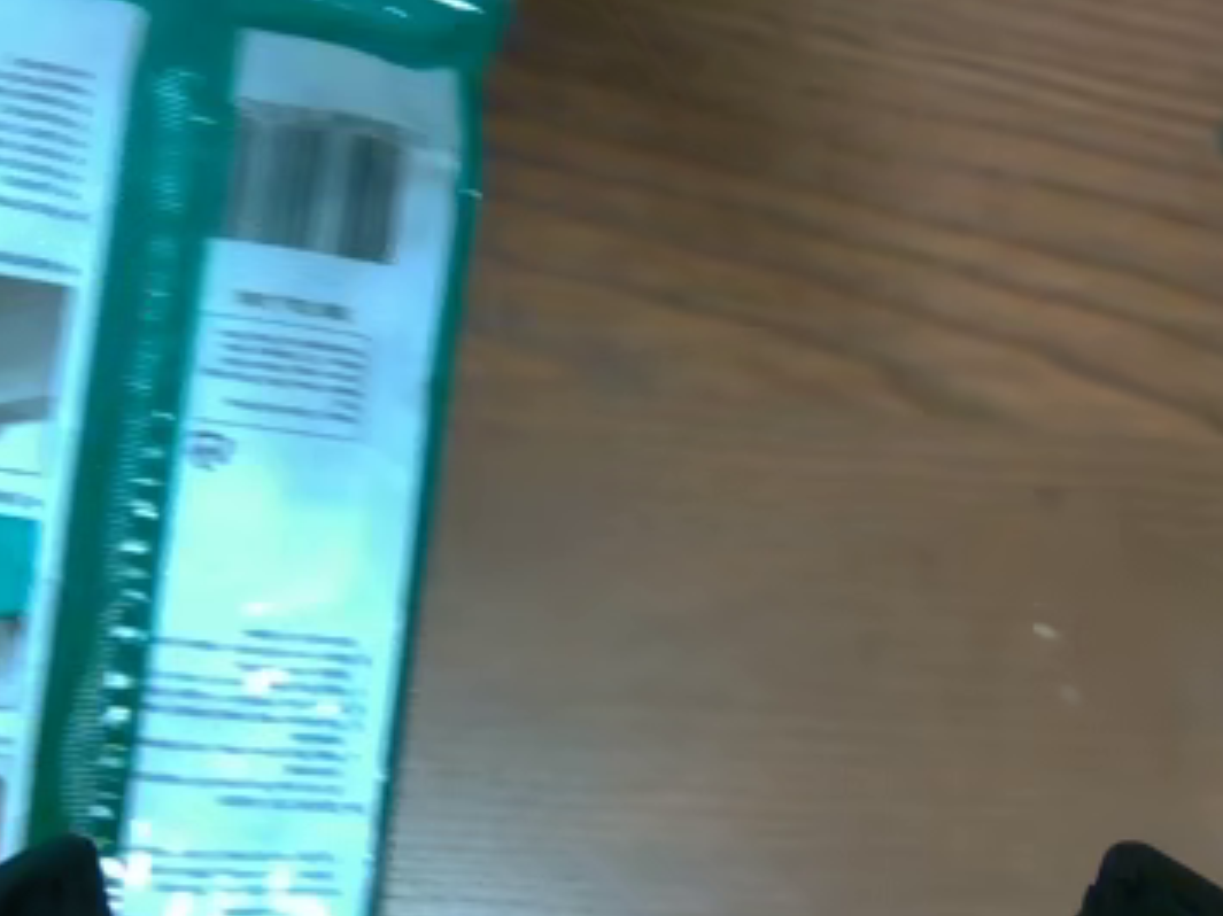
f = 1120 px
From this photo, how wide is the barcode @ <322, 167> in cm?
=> 3.4
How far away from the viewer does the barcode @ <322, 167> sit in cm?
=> 23.5
